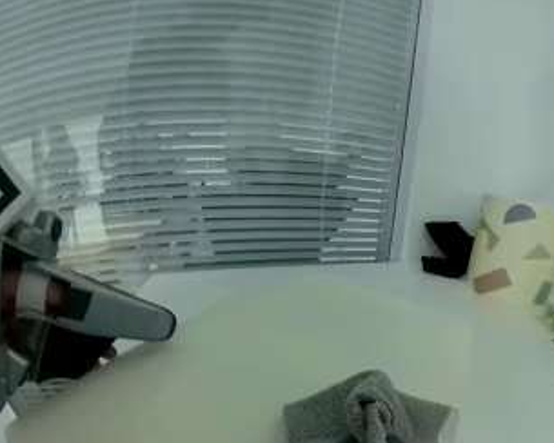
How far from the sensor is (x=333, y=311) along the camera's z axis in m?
0.36

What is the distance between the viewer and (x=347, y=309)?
36.5 centimetres

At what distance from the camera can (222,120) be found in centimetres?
55.0

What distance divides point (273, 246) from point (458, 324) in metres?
0.40

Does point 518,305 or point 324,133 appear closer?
point 518,305

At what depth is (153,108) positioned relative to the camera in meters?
0.54

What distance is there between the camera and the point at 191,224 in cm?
58.5

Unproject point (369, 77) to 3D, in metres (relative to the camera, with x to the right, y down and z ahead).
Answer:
(0.166, -0.303, 0.542)

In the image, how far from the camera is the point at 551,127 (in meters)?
0.39

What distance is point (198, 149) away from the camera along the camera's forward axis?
55.8 centimetres

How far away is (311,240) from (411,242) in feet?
0.73

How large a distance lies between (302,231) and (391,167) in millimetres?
236

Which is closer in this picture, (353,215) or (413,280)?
(413,280)

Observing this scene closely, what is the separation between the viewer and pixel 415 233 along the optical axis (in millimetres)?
559

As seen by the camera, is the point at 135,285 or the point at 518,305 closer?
the point at 518,305

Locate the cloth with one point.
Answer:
(369, 416)

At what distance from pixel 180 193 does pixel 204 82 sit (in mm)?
206

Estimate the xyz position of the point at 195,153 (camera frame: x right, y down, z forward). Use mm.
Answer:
(-155, -129, 559)
